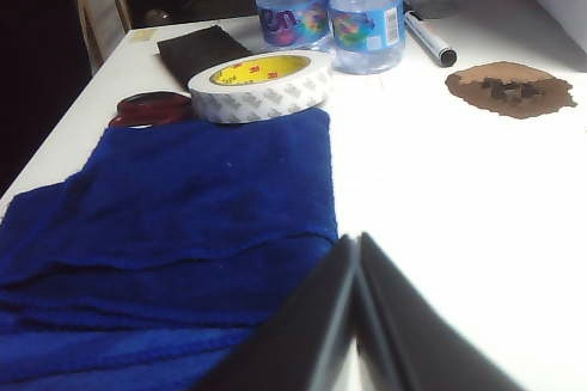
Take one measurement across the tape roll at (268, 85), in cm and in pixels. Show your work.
True span ~ 11.4 cm
Opposite edges: (192, 103), (332, 70)
Span in pixels = sqrt((332 - 192)**2 + (103 - 70)**2) = 144 px
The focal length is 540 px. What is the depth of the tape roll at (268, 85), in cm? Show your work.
Depth = focal length * true span / span in pixels = 540 * 11.4 / 144 = 42.8 cm
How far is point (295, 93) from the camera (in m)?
0.413
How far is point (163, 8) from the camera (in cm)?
289.2
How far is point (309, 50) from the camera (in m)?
0.492
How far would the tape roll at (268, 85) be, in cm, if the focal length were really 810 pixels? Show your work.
Depth = focal length * true span / span in pixels = 810 * 11.4 / 144 = 64.1 cm
